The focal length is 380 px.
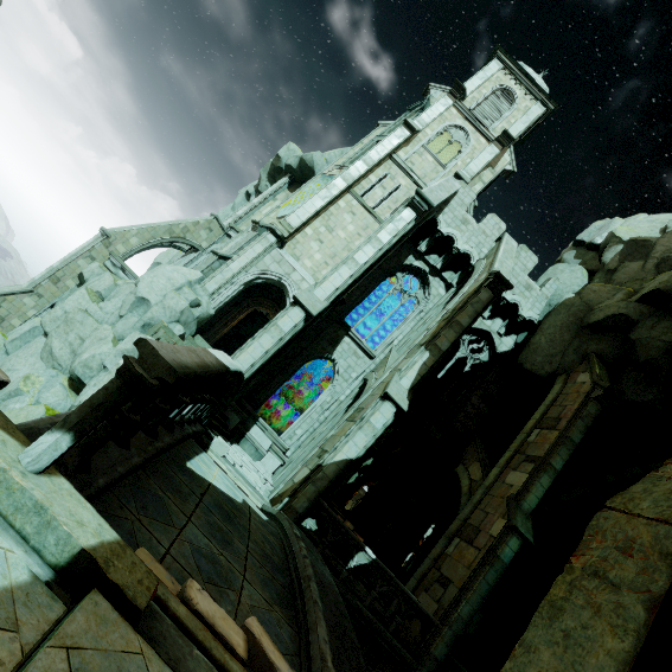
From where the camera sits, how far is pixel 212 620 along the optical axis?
293cm

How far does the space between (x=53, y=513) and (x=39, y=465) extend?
333 millimetres

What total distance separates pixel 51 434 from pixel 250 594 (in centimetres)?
304

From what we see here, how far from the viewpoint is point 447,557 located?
13.5 m

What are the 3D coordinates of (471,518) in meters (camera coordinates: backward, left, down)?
(-14.24, -4.94, 6.69)

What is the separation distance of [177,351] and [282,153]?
2868cm

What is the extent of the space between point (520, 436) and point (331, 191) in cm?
1454

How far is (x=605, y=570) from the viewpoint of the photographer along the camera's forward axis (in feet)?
10.3

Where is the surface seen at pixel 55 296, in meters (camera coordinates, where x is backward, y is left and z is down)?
(-20.24, 15.48, -2.19)

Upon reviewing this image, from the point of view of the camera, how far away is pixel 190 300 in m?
16.2

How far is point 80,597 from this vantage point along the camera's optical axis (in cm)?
203

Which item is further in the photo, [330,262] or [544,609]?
[330,262]

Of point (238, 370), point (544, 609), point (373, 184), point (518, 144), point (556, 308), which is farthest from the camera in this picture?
point (518, 144)

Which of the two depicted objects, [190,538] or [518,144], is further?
[518,144]

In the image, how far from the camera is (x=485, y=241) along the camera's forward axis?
798 inches

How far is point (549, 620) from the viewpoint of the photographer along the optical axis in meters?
3.15

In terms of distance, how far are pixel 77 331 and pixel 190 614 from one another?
53.3 feet

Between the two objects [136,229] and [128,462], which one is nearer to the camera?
[128,462]

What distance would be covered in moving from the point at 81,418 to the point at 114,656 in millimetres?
1257

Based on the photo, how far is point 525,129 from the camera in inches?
994

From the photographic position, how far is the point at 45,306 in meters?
20.1

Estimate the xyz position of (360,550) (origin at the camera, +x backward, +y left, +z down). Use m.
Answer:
(-11.42, -0.71, 6.38)

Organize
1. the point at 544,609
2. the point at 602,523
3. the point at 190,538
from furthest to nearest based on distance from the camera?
the point at 190,538 > the point at 602,523 > the point at 544,609
